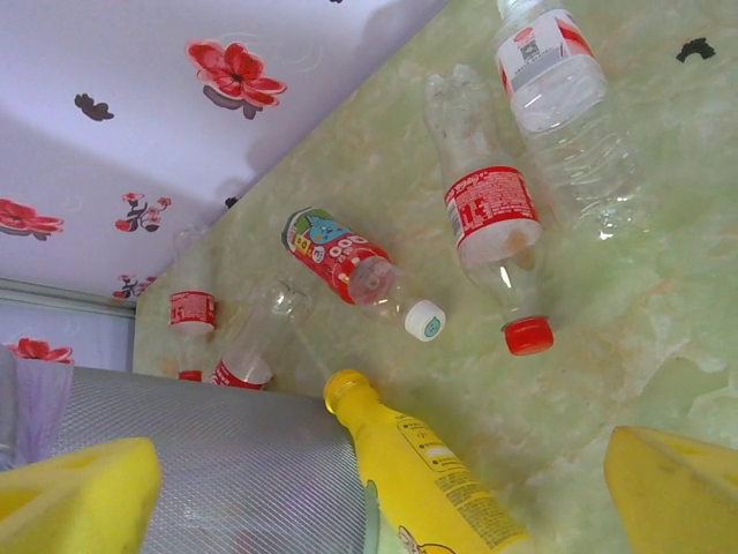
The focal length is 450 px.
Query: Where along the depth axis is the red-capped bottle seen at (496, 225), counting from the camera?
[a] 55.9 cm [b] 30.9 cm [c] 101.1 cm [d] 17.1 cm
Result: b
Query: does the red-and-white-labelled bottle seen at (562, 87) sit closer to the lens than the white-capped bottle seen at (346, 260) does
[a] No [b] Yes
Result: b
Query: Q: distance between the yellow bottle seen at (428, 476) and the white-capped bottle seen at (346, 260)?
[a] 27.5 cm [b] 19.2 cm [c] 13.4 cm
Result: b
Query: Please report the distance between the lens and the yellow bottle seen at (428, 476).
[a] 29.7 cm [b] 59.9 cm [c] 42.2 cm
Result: a
